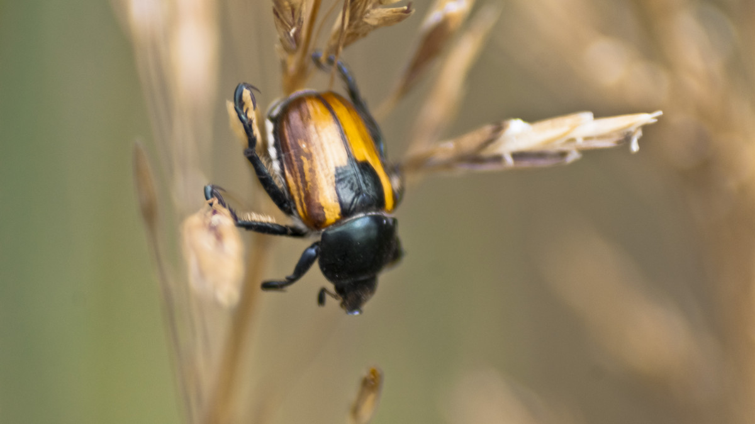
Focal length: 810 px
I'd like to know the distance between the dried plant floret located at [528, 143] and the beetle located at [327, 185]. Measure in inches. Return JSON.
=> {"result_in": 0.5}
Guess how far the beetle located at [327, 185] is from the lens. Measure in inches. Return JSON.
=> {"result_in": 1.6}
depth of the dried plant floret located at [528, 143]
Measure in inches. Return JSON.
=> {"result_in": 1.3}
